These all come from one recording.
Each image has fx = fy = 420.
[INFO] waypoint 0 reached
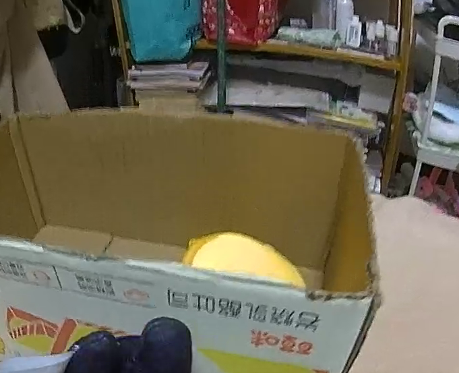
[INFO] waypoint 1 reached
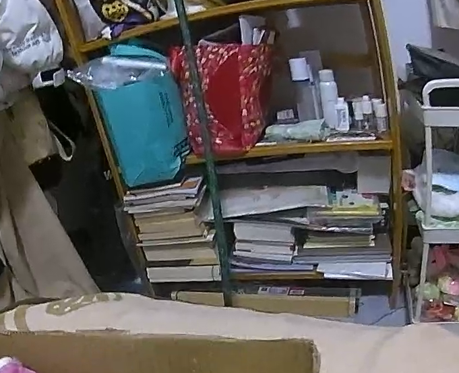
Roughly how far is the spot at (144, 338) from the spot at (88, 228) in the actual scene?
I'd say 94.7 cm.
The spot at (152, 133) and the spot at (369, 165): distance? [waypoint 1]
Looks like 50.9 cm.
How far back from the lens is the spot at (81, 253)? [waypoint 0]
Roughly 14.4 cm from the viewpoint.
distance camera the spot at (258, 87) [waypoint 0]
Roughly 102.6 cm.
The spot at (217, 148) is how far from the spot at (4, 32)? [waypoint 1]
approx 52.9 cm
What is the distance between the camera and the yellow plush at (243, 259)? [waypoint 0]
23.6 cm, roughly.
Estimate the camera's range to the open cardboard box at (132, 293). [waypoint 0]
14.7 cm or so.
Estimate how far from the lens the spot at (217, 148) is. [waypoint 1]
93.5 cm or so.
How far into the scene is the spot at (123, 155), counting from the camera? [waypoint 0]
It's about 28.4 cm away.
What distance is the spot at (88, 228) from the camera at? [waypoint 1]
Around 110.8 cm.
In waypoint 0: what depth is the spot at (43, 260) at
About 14.8 cm from the camera.
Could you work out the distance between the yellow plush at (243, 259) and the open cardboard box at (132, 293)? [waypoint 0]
Around 9.9 cm.
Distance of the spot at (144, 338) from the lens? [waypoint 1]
About 22.7 cm from the camera.
